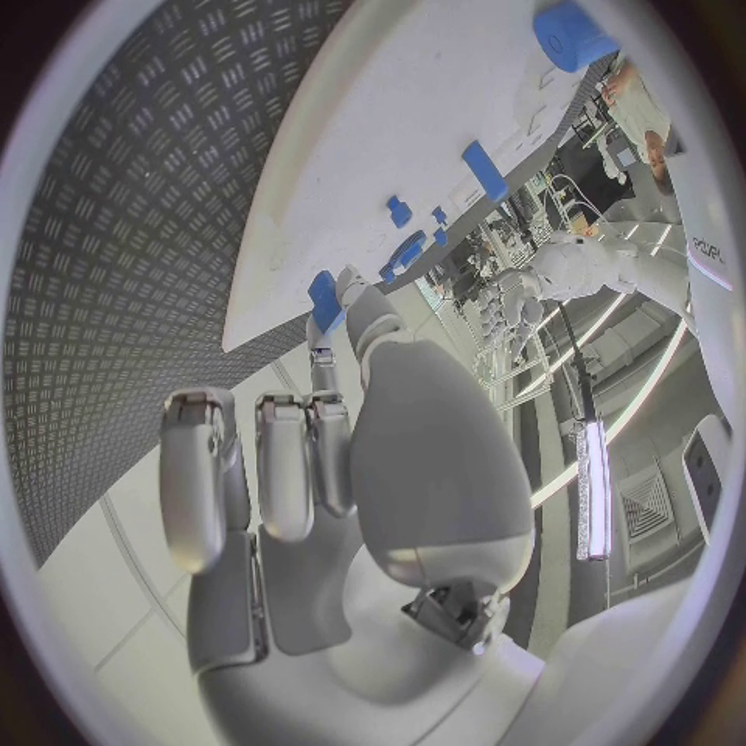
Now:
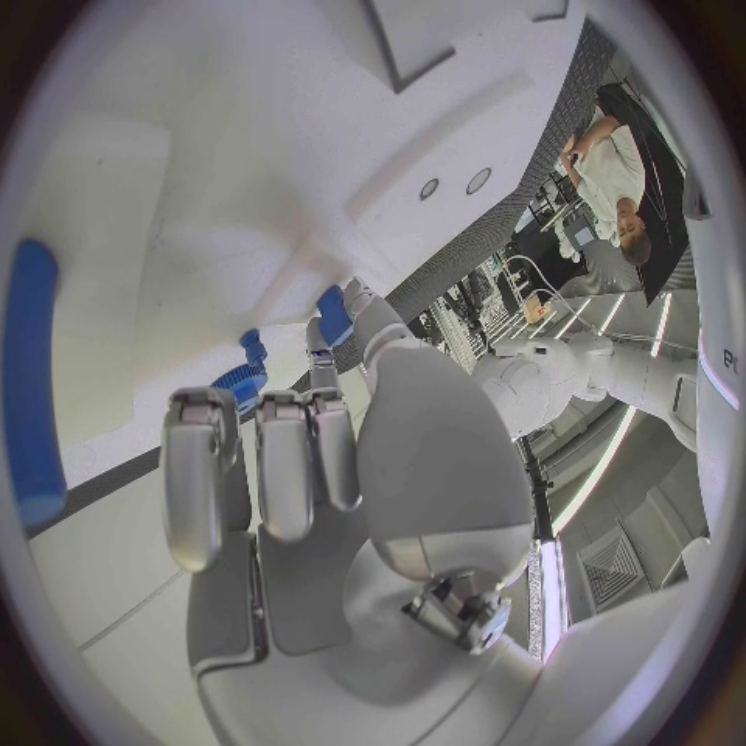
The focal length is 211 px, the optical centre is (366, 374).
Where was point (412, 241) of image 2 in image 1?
[502, 167]
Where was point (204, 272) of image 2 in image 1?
[456, 170]
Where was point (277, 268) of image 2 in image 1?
[465, 175]
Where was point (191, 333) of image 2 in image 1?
[432, 196]
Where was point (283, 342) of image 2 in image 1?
[435, 220]
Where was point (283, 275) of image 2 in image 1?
[464, 178]
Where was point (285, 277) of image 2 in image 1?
[464, 179]
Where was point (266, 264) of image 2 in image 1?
[465, 172]
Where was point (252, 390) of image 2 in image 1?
[420, 247]
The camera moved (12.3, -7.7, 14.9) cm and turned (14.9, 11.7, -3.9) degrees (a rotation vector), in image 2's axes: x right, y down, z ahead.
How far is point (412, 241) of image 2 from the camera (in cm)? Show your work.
Match in image 1: (502, 167)
Lens distortion: too large to triangulate
Depth ~ 15.8 cm
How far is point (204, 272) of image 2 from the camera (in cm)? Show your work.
Match in image 1: (456, 170)
Lens distortion: too large to triangulate
Depth ~ 6.4 cm
